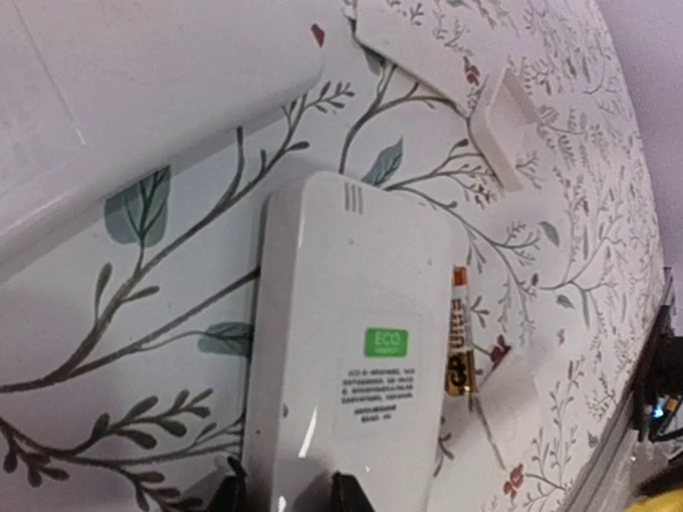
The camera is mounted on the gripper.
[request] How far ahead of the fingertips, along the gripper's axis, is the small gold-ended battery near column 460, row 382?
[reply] About 0.048 meters
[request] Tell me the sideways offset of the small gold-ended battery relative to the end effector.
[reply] Right: 0.056 meters
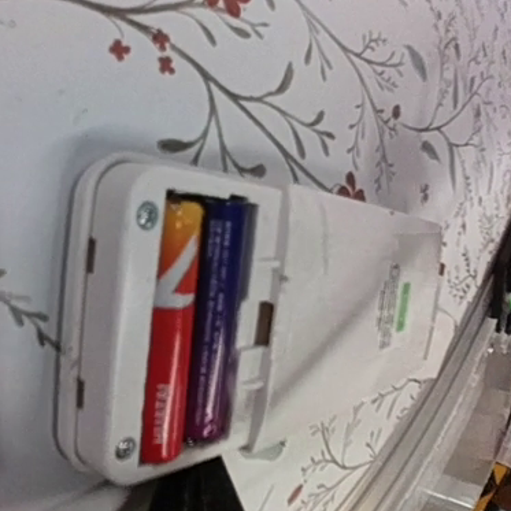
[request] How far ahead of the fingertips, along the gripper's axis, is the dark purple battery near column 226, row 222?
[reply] About 0.008 meters
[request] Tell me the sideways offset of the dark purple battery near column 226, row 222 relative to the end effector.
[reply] Right: 0.005 meters
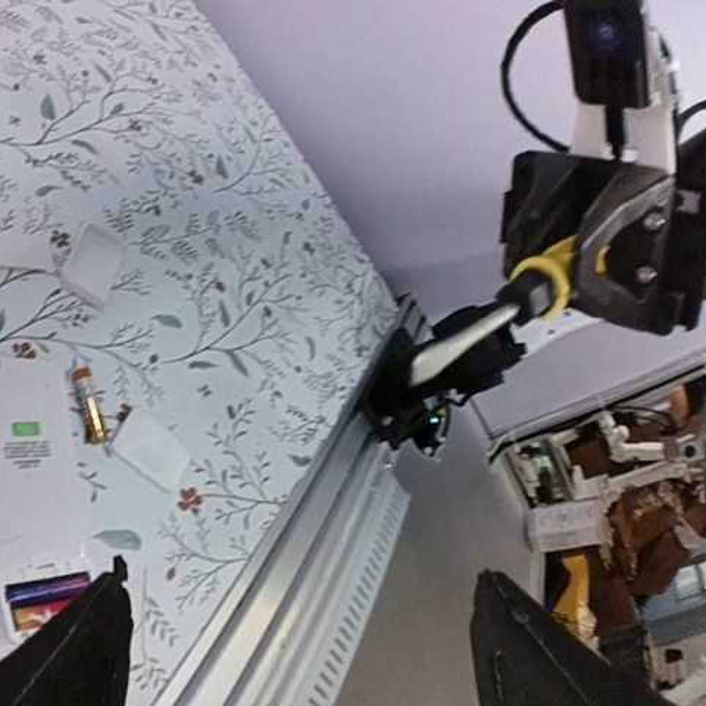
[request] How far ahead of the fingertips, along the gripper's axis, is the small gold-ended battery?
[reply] About 0.165 meters
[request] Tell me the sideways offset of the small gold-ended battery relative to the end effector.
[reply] Left: 0.121 meters
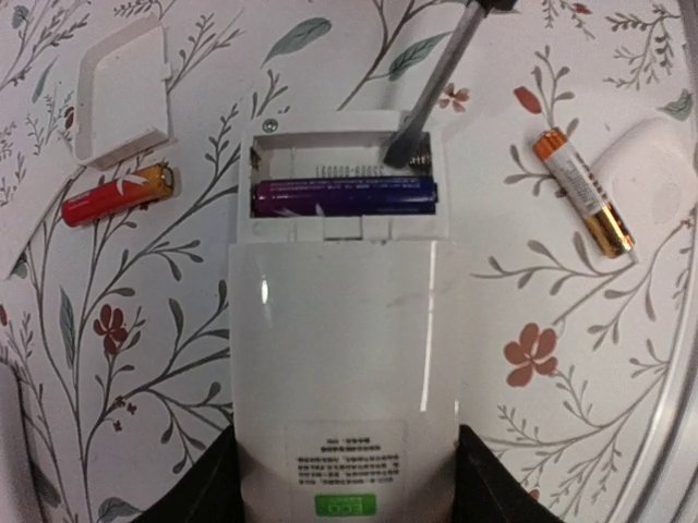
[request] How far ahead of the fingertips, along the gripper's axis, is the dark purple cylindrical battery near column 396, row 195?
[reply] About 0.022 meters
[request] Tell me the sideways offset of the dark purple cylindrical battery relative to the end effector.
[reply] Right: 0.011 meters
